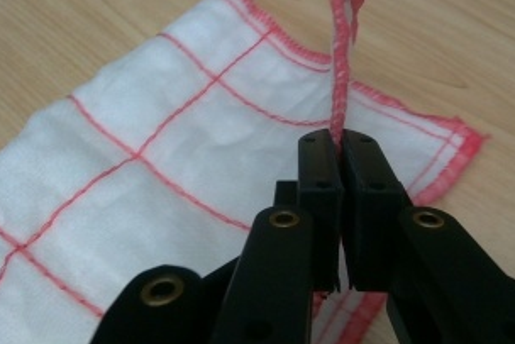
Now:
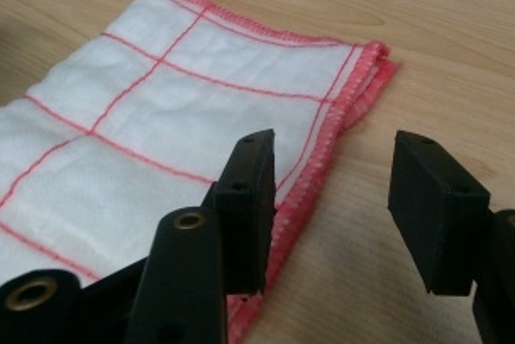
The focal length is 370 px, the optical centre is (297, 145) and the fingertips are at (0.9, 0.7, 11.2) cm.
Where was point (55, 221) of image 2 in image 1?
[99, 267]
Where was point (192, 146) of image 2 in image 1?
[245, 190]
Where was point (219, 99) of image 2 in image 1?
[275, 137]
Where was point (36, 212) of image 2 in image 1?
[78, 253]
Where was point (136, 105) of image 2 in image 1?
[188, 131]
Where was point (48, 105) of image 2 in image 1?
[91, 112]
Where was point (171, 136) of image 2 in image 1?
[224, 176]
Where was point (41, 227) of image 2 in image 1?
[83, 273]
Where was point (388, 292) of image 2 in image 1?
out of view
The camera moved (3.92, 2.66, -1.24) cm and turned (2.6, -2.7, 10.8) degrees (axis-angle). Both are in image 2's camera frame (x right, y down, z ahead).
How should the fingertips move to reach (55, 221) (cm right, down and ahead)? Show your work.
Same point in image 1: (99, 267)
Lens distortion: small
Without the rotation = (99, 267) rotated by (-2.6, 2.7, -10.8) degrees = (145, 316)
Disparity in y = 316 - 221 = 95 px
Pixels from centre = 316 - 145 = 171 px
Depth = (focal length * move down - pixels from centre * move ahead) / disparity = (370 * 2.66 - 171 * (-1.24)) / 95 = (984.2 - (-212.04)) / 95 = 1196.24 / 95 = 12.6 cm
Right of the camera ≈ -8.4 cm
Down from the camera ≈ 2.6 cm
Offset = (right, down, depth) - fingertips = (-8.4, 2.6, 12.6) - (0.9, 0.7, 11.2) = (-9.3, 1.9, 1.4) cm
If I closed now, would that point be between the fingertips? no
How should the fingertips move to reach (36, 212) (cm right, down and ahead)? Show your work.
Same point in image 1: (78, 253)
Lens distortion: small
Without the rotation = (78, 253) rotated by (-2.6, 2.7, -10.8) degrees = (123, 306)
Disparity in y = 306 - 212 = 94 px
Pixels from centre = 306 - 145 = 161 px
Depth = (focal length * move down - pixels from centre * move ahead) / disparity = (370 * 2.66 - 161 * (-1.24)) / 94 = (984.2 - (-199.64)) / 94 = 1183.84 / 94 = 12.6 cm
Right of the camera = (x - centre x) * depth / focal length = (36 - 297) * 12.6 / 370 = -8.9 cm
Down from the camera = (y - centre y) * depth / focal length = (212 - 145) * 12.6 / 370 = 2.3 cm
Offset = (right, down, depth) - fingertips = (-8.9, 2.3, 12.6) - (0.9, 0.7, 11.2) = (-9.8, 1.6, 1.4) cm
If I closed now, would that point be between the fingertips? no
